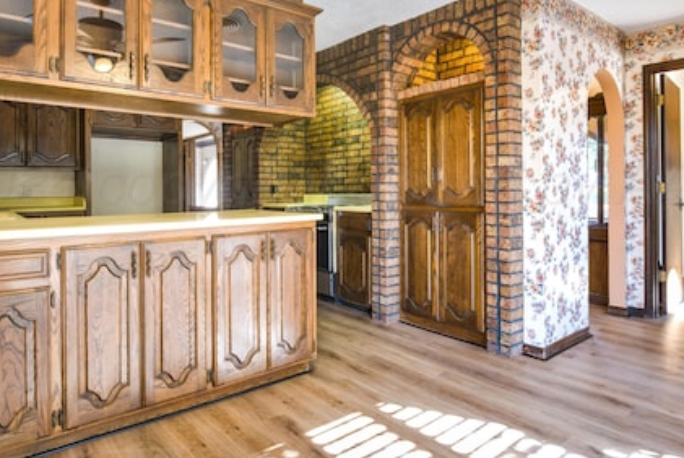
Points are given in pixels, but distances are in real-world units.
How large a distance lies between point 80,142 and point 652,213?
547 centimetres

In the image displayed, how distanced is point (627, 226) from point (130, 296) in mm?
3877

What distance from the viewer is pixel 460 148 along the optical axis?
3276 mm

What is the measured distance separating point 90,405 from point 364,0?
2.88 m

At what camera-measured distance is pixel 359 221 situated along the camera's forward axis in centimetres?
407

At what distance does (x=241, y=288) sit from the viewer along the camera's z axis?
2.44 metres

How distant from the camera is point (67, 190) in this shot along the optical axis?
16.4 ft

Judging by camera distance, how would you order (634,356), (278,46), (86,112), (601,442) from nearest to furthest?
(601,442)
(278,46)
(634,356)
(86,112)

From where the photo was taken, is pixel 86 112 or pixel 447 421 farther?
pixel 86 112

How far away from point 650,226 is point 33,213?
554cm

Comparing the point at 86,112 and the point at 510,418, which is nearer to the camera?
the point at 510,418

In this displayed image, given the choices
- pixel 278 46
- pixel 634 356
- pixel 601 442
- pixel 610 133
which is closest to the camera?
pixel 601 442

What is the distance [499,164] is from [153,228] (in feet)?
6.96

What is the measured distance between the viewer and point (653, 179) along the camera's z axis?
3.93 metres

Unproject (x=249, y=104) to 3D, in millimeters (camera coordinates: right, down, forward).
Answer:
(-512, -686, 2488)

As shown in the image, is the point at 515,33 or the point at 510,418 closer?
the point at 510,418

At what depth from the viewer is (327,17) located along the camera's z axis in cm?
346

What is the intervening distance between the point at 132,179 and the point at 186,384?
4850 millimetres

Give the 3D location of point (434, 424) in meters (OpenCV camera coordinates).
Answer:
(0.42, 0.89, 2.25)

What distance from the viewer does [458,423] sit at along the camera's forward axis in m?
2.27

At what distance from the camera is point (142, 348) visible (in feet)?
6.98

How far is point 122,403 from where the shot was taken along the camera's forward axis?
2103 mm

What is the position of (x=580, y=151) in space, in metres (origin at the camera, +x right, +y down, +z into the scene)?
(1.73, -0.57, 3.45)
